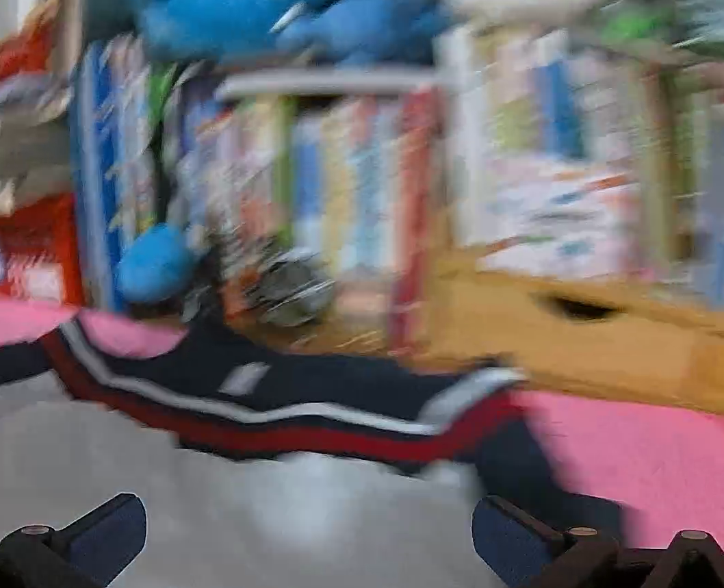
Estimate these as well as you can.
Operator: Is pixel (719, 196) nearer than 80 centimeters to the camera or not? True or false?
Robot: True.
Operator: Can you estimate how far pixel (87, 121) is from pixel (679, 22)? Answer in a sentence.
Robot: Pixel (679, 22) and pixel (87, 121) are 59.5 centimeters apart.
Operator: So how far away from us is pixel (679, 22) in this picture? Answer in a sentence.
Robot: The distance between the lens and pixel (679, 22) is 37.6 centimeters.
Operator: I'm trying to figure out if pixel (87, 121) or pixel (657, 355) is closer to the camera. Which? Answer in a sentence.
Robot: Measured from the camera, the closer of pixel (87, 121) and pixel (657, 355) is pixel (657, 355).
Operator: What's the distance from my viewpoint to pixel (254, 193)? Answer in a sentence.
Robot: Pixel (254, 193) appears at a camera distance of 48.5 centimeters.
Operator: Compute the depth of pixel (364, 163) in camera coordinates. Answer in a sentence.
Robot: In this image, the depth of pixel (364, 163) is roughly 45.7 centimeters.
